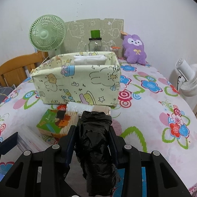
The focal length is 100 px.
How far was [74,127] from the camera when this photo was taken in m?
0.105

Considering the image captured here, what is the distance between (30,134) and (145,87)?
12.72 inches

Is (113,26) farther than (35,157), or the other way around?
(113,26)

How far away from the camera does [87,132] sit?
0.309ft

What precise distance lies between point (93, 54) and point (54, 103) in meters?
0.189

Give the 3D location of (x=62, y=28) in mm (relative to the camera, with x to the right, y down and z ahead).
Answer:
(-168, -348, 361)

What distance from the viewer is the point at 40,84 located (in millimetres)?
189

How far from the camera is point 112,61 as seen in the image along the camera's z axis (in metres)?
0.228

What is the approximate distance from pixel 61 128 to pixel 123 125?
0.379 ft

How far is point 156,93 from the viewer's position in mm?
265

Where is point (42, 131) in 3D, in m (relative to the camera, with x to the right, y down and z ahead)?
(-0.104, 0.061, 0.152)

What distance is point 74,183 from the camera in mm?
94

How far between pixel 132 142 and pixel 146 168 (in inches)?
3.60

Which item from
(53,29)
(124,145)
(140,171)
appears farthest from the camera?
(53,29)

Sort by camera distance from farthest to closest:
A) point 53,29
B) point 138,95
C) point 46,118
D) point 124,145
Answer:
1. point 53,29
2. point 138,95
3. point 46,118
4. point 124,145

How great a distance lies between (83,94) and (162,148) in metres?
0.192

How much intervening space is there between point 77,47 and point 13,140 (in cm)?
66.2

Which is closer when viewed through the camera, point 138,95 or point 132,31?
point 138,95

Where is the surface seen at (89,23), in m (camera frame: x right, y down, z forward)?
(-0.047, -0.495, 0.499)

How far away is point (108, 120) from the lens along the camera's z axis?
0.118m

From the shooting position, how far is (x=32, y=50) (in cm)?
58.9

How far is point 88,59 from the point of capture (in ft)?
0.758
